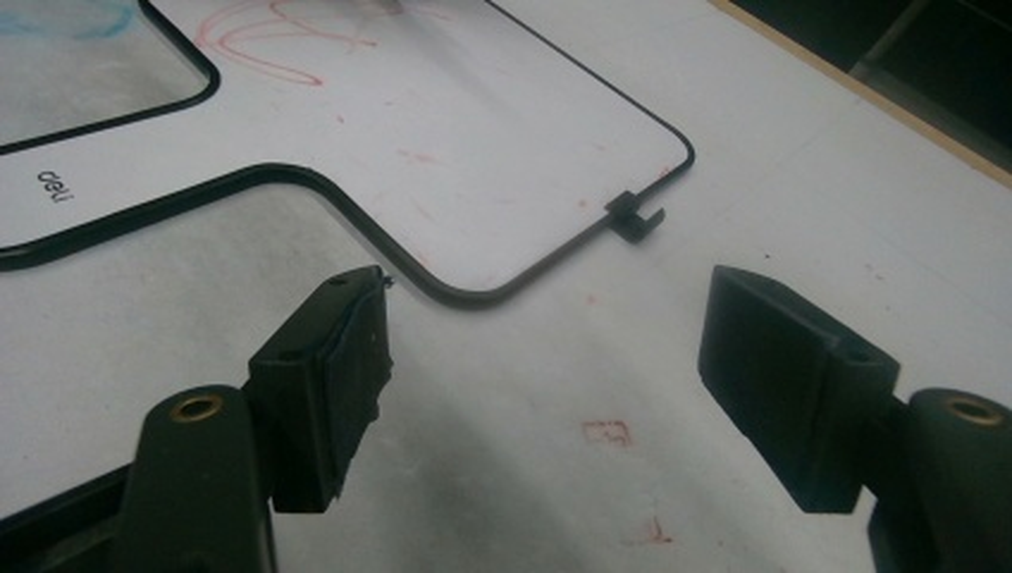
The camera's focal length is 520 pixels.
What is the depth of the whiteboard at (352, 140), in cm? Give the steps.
True size ≈ 22.2 cm
Opposite edges: (94, 124), (689, 162)
Apparent size = √((689 - 94)² + (162 - 124)²) = 596 px
Depth = focal length × true size / apparent size = 520 × 22.2 / 596 = 19.4 cm
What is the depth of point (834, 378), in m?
0.071
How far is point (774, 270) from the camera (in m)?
0.208
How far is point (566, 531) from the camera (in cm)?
12.4
